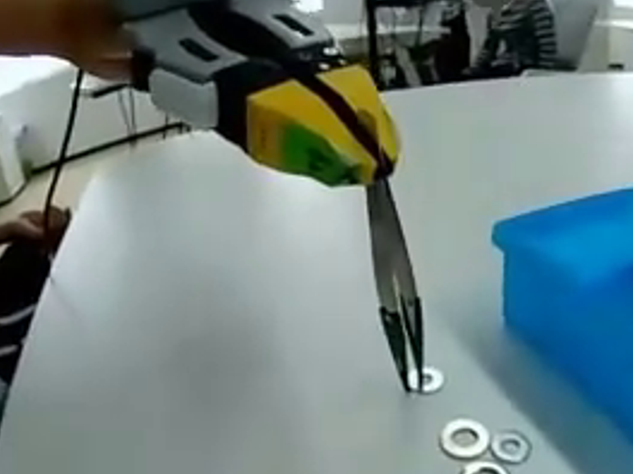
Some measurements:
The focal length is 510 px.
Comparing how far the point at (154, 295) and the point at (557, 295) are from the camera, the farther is the point at (154, 295).
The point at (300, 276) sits 31.4 centimeters from the camera.
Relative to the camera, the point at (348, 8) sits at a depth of 408.1 centimeters.
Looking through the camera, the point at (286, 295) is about 29.7 centimeters away.
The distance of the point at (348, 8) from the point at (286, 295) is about 429.8 centimeters.
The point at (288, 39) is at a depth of 19.7 centimeters.
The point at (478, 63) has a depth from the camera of 219.0 centimeters.
